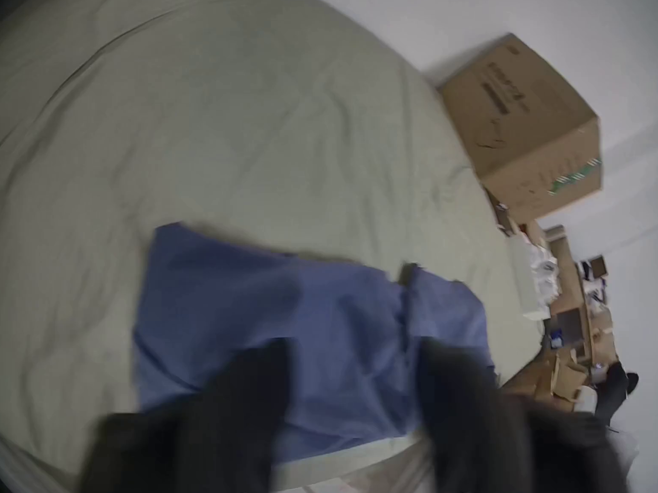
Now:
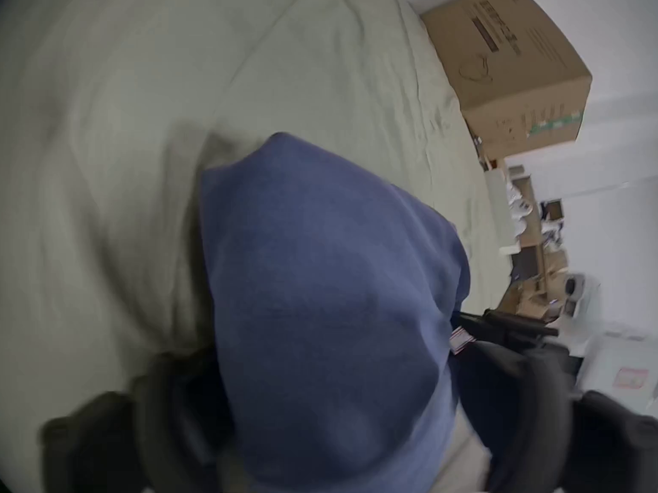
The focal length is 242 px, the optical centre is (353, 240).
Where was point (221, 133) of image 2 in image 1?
[222, 224]
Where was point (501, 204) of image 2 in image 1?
[523, 269]
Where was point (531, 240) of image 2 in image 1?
[572, 303]
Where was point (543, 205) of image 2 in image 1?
[585, 263]
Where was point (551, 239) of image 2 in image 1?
[595, 299]
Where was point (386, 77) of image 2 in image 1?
[370, 166]
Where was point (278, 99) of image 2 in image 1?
[261, 200]
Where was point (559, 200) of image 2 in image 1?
[601, 256]
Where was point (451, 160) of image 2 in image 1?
[449, 232]
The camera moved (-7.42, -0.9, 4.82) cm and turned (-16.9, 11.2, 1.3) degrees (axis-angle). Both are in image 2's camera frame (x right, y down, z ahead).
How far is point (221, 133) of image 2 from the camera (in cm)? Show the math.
In image 1: (222, 224)
Lens distortion: too large to triangulate
Depth ≈ 8.6 cm
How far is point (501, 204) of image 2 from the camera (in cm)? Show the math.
In image 1: (523, 269)
Lens distortion: too large to triangulate
Depth ≈ 71.1 cm
